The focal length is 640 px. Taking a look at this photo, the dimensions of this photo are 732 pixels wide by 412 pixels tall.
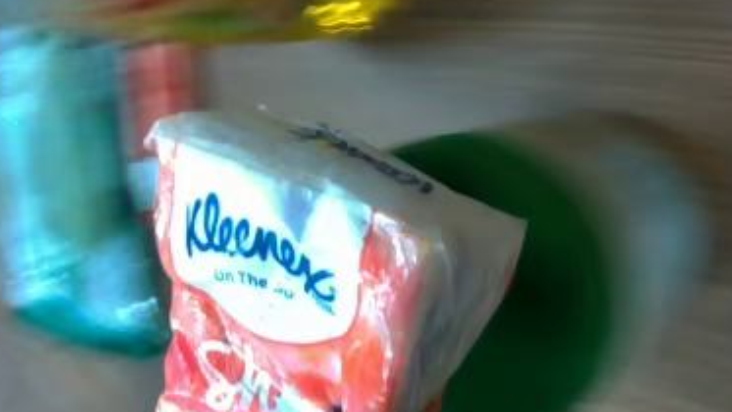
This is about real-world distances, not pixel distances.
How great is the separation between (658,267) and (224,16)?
138mm

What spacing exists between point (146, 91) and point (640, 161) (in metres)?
0.222

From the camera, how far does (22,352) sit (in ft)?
1.588

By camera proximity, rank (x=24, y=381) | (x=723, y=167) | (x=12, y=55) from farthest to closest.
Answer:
(x=24, y=381), (x=12, y=55), (x=723, y=167)

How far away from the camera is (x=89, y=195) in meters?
0.319

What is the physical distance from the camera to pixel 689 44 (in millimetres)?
159

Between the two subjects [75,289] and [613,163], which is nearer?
[613,163]

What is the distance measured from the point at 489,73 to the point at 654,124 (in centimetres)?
5.1

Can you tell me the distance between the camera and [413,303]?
0.271 feet

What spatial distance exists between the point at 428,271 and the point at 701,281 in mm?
120

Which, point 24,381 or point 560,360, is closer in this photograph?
point 560,360

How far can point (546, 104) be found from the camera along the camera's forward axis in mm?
186

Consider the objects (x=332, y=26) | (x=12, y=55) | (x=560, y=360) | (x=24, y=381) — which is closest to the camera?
(x=560, y=360)

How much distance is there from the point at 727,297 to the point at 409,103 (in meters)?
0.112

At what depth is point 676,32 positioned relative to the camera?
0.527 ft

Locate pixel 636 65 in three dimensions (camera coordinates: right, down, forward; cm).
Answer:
(7.2, -3.7, 16.8)

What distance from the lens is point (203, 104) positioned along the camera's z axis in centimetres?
28.6

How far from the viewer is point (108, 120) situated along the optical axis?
12.64 inches

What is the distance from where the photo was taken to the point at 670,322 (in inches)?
6.92

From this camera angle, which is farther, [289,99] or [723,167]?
[289,99]

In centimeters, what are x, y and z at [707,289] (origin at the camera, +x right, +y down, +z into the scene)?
(9.1, 2.2, 16.8)

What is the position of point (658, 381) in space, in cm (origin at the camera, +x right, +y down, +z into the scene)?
(8.4, 5.1, 18.1)

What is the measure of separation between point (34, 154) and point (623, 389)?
27.3 cm
